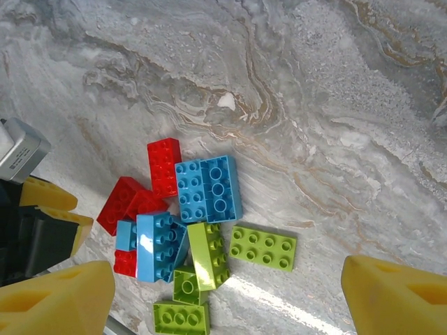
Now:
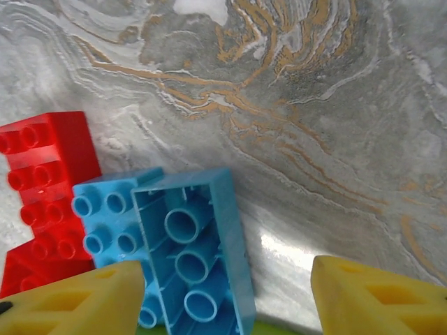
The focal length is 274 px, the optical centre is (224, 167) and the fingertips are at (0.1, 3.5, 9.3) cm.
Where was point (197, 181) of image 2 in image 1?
[222, 156]
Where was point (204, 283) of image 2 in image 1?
[222, 196]
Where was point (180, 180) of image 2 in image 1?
[216, 158]
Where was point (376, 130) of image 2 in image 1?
[282, 143]
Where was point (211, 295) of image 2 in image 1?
[224, 200]
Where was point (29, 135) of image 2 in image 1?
[160, 145]
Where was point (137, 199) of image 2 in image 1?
[200, 164]
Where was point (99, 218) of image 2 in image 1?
[183, 175]
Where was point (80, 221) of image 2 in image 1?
[175, 177]
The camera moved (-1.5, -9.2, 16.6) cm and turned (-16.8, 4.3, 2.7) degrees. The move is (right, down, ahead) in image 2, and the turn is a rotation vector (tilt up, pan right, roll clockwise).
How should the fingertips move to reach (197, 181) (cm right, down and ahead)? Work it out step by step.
In image 1: (222, 156)
Lens distortion: small
Without the rotation = (222, 156) rotated by (16.8, -4.3, -2.7) degrees = (198, 73)
Shift in y = 73 - 181 = -108 px
Pixels from centre = 73 - 167 = -94 px
Depth = (focal length * move down - pixels from centre * move ahead) / shift = (274 * (-9.2) - (-94) * 16.6) / (-108) = (-2520.8 - (-1560.4)) / (-108) = -960.4 / (-108) = 8.9 cm
Right of the camera = (x - centre x) * depth / focal length = (197 - 224) * 8.9 / 274 = -0.9 cm
Down from the camera = (y - centre y) * depth / focal length = (181 - 167) * 8.9 / 274 = 0.5 cm
From the fingertips = (right, down, depth) - fingertips = (-0.9, 0.5, 8.9) - (0.1, 3.5, 9.3) = (-1.0, -3.0, -0.4) cm
Between the fingers? no
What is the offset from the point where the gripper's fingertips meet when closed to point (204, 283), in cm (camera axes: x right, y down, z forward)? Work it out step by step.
In image 1: (222, 196)
Lens distortion: small
Without the rotation = (222, 196) rotated by (16.8, -4.3, -2.7) degrees = (201, 115)
Shift in y = 115 - 283 = -168 px
Pixels from centre = 115 - 167 = -52 px
Depth = (focal length * move down - pixels from centre * move ahead) / shift = (274 * (-9.2) - (-52) * 16.6) / (-168) = (-2520.8 - (-863.2)) / (-168) = -1657.6 / (-168) = 9.9 cm
Right of the camera = (x - centre x) * depth / focal length = (204 - 224) * 9.9 / 274 = -0.7 cm
Down from the camera = (y - centre y) * depth / focal length = (283 - 167) * 9.9 / 274 = 4.2 cm
From the fingertips = (right, down, depth) - fingertips = (-0.7, 4.2, 9.9) - (0.1, 3.5, 9.3) = (-0.8, 0.7, 0.6) cm
Between the fingers? yes
